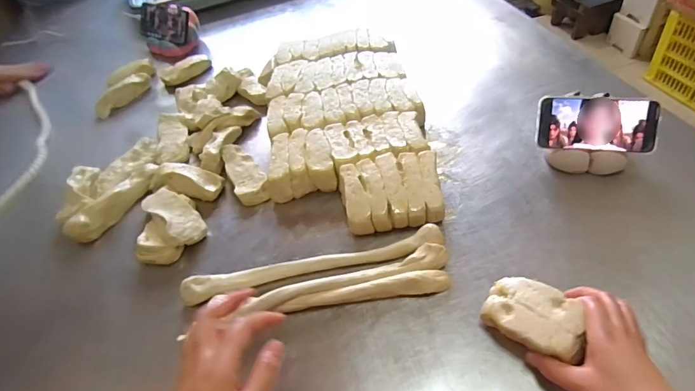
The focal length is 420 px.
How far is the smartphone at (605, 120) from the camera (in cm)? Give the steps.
Edge pixels: (537, 119), (658, 126)
True span across the line of sight ≈ 16.4 cm
Span in pixels = sqrt((658 - 537)^2 + (126 - 119)^2) = 121 px
Depth = focal length * true span / span in pixels = 420 * 16.4 / 121 = 56.9 cm
